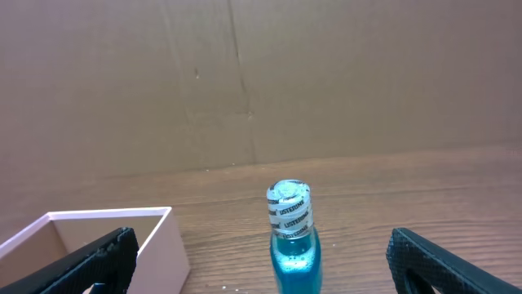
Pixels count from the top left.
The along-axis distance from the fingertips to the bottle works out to 6.7 centimetres.
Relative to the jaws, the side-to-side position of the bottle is 2.5 centimetres right.
